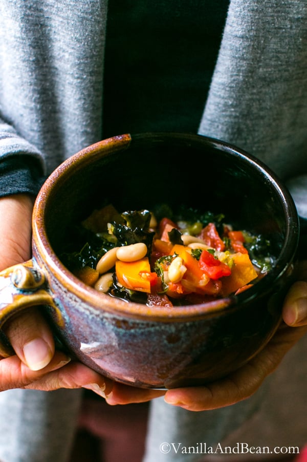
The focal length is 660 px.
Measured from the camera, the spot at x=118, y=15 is 38cm away.
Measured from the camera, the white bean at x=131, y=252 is 32cm away.
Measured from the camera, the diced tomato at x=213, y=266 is 32cm away.
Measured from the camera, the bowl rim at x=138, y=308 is 27cm away.
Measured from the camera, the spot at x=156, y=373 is 30cm away.
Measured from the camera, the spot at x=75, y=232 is 36cm away.
